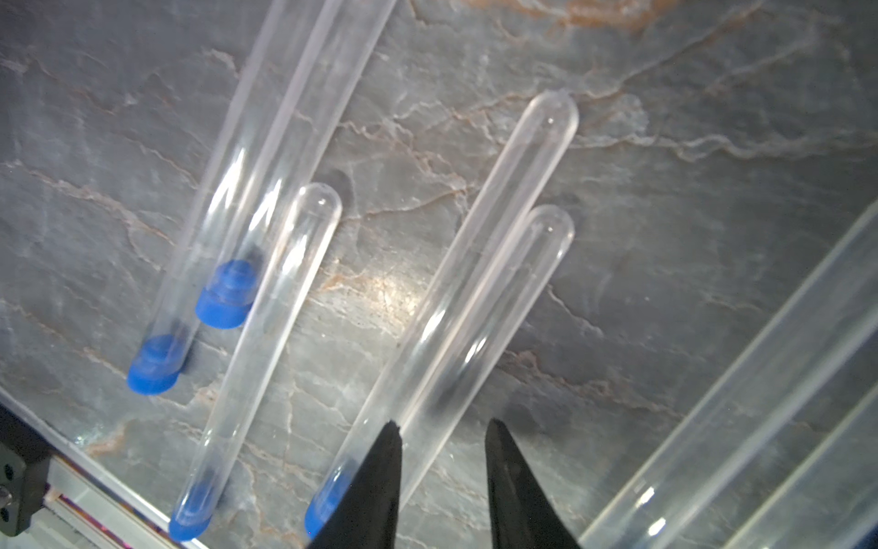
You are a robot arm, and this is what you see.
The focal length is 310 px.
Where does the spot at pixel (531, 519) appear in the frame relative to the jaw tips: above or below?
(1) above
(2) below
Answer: 2
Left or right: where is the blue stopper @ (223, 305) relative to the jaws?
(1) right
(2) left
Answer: 2
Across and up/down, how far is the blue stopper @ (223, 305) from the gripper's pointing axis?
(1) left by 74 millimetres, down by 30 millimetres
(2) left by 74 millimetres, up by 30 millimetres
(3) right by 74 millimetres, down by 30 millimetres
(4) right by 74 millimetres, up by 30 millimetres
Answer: 2
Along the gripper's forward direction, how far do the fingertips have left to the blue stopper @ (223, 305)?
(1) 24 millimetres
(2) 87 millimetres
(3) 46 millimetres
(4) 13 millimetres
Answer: 1
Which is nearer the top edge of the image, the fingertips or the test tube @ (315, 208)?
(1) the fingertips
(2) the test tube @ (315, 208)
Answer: 2
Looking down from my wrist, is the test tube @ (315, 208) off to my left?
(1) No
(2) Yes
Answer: 2
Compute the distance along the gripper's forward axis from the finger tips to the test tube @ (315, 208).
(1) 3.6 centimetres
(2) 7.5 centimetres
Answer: 1
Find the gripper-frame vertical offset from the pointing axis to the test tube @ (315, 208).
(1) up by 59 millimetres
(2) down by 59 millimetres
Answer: 1
